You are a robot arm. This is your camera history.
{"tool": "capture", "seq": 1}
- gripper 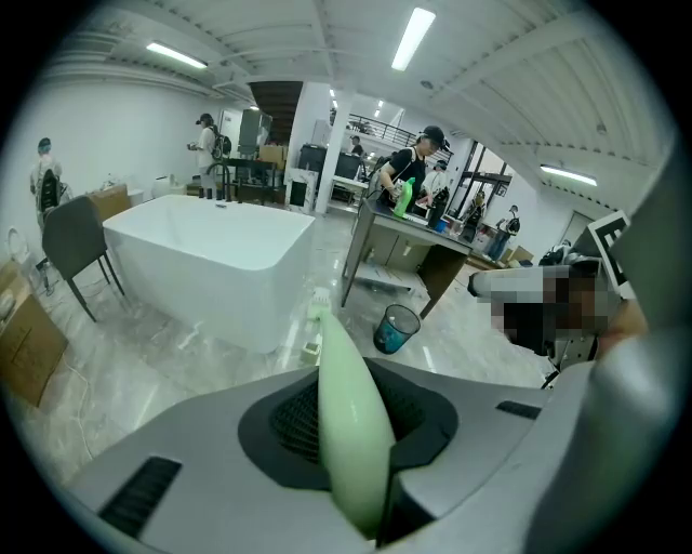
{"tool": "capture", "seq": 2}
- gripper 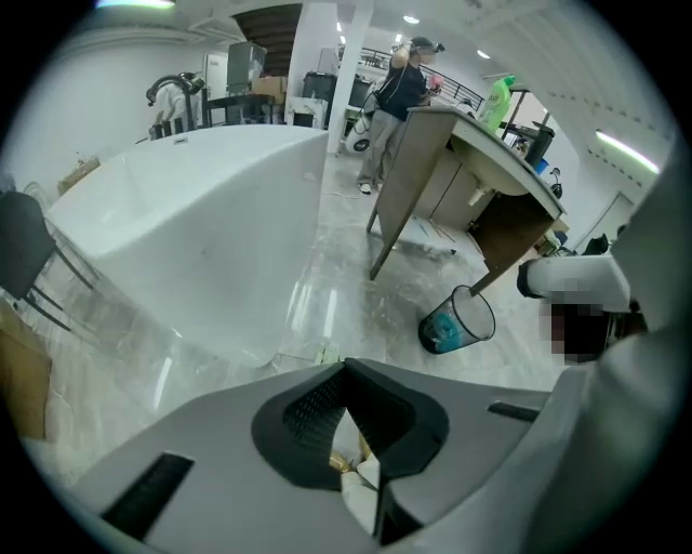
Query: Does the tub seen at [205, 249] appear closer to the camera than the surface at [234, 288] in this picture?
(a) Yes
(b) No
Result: a
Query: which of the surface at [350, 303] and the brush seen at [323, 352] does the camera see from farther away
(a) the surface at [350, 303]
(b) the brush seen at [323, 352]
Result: a
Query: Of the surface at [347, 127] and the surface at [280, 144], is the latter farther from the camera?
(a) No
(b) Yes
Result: a
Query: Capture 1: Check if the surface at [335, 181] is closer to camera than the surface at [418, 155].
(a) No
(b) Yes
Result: a
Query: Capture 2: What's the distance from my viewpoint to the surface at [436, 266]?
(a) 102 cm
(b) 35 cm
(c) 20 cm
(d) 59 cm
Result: a
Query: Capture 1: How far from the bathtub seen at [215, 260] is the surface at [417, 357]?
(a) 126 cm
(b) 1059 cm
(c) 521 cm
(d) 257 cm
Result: a
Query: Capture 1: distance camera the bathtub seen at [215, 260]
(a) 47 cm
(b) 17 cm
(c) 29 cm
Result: a
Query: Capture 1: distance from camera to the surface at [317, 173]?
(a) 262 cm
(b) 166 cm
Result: a
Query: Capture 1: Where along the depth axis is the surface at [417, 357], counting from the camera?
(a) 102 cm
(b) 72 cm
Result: a
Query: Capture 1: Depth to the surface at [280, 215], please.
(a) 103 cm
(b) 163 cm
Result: a
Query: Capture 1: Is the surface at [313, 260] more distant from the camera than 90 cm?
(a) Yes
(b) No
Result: a
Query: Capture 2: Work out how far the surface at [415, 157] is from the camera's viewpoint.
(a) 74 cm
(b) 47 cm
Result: b
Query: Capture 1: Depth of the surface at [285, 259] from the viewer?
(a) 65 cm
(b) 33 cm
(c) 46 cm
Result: a
